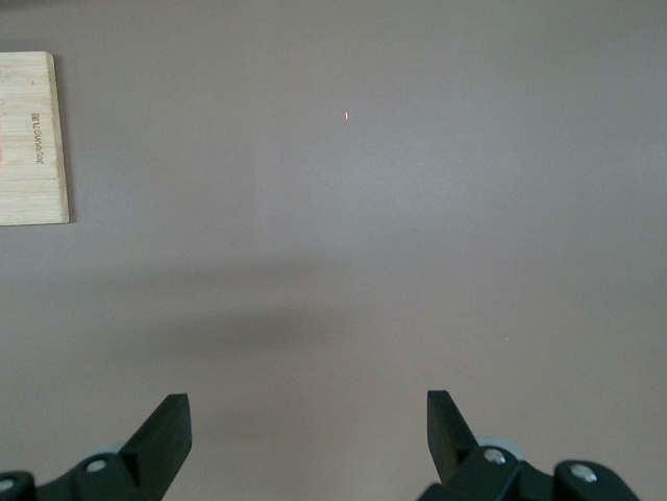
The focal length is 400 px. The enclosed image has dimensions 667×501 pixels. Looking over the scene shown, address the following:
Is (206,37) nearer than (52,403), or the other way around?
(206,37)

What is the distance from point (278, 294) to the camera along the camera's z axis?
1.985 feet

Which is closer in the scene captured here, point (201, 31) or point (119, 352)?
point (201, 31)

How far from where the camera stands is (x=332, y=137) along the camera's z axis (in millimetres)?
583

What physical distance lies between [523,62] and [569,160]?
6.17 inches

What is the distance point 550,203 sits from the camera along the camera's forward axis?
595 millimetres

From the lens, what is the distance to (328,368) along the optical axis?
0.62 metres

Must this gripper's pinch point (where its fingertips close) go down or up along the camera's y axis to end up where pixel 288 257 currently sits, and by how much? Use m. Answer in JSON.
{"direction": "up", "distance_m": 0.052}

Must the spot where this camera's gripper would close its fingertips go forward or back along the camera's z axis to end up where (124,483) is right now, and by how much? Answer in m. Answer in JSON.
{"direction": "back", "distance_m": 0.067}

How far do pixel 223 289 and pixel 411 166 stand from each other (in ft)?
1.09

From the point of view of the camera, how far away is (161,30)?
1.855 feet

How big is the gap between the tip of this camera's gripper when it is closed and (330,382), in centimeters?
47.7

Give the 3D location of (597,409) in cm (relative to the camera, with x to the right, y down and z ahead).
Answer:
(41.1, 24.7, 62.8)

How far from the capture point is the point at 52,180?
1.866ft

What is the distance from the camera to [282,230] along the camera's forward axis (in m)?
0.59

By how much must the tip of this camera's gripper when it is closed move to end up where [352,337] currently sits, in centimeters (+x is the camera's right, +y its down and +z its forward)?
(3.6, 7.0, 44.9)

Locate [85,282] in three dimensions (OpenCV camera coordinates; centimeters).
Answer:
(-37.6, 4.5, 60.1)

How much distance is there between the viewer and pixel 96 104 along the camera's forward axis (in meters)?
0.57

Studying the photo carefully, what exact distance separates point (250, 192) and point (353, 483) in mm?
482

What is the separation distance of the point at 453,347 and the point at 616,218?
30.9cm

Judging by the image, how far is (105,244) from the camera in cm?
59.5

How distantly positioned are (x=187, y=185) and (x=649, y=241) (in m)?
0.69

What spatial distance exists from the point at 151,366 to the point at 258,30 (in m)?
0.52

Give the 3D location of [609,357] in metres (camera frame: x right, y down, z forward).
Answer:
(0.423, 0.163, 0.619)

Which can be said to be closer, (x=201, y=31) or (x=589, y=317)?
(x=201, y=31)
